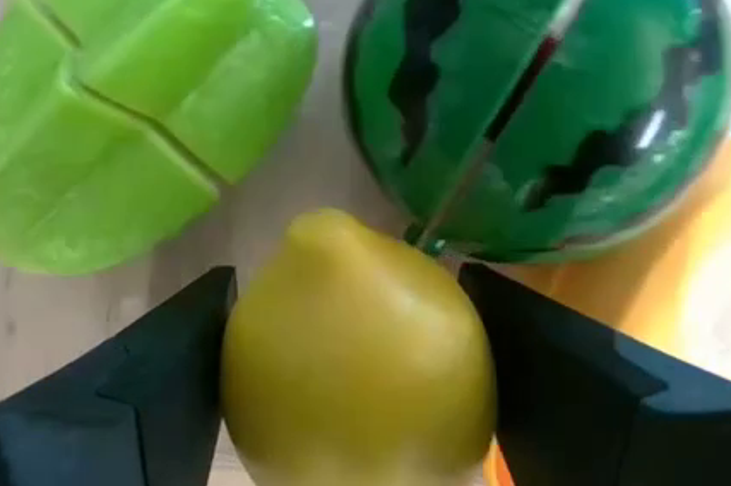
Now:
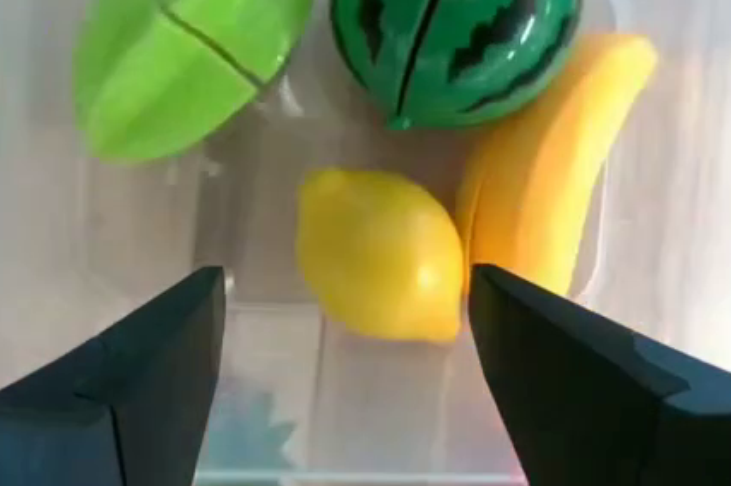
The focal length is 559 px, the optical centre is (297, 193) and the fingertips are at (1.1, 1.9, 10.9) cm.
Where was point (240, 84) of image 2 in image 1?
[196, 183]
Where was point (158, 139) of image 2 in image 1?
[78, 246]
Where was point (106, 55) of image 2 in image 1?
[8, 121]
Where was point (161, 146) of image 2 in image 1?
[82, 256]
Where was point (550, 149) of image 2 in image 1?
[643, 308]
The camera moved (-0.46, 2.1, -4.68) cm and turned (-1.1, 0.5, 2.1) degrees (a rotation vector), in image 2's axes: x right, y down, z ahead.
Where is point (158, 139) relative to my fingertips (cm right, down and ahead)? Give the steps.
Same point in image 1: (78, 246)
Lens distortion: small
With the camera's turn undone = (78, 246) rotated by (1.1, -0.5, -2.1) degrees = (75, 243)
Shift in y = 243 - 139 = 104 px
Pixels from centre = 243 - 193 = 50 px
Depth = (focal length · move down - pixels from centre · move ahead) / shift = (559 · 2.1 - 50 · (-4.68)) / 104 = (1173.9 - (-234)) / 104 = 1407.9 / 104 = 13.5 cm
Right of the camera = (x - centre x) · depth / focal length = (158 - 297) · 13.5 / 559 = -3.4 cm
Down from the camera = (y - centre y) · depth / focal length = (139 - 193) · 13.5 / 559 = -1.3 cm
From the fingertips = (right, down, depth) - fingertips = (-3.4, -1.3, 13.5) - (1.1, 1.9, 10.9) = (-4.5, -3.2, 2.6) cm
If I closed now, would that point be between the fingertips? no
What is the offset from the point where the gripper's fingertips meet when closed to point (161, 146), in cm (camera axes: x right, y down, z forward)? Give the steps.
Same point in image 1: (82, 256)
Lens distortion: small
With the camera's turn undone = (82, 256) rotated by (1.1, -0.5, -2.1) degrees = (79, 253)
Shift in y = 253 - 146 = 107 px
Pixels from centre = 253 - 193 = 60 px
Depth = (focal length · move down - pixels from centre · move ahead) / shift = (559 · 2.1 - 60 · (-4.68)) / 107 = (1173.9 - (-280.8)) / 107 = 1454.7 / 107 = 13.6 cm
Right of the camera = (x - centre x) · depth / focal length = (161 - 297) · 13.6 / 559 = -3.3 cm
Down from the camera = (y - centre y) · depth / focal length = (146 - 193) · 13.6 / 559 = -1.1 cm
From the fingertips = (right, down, depth) - fingertips = (-3.3, -1.1, 13.6) - (1.1, 1.9, 10.9) = (-4.4, -3.0, 2.7) cm
If I closed now, would that point be between the fingertips? no
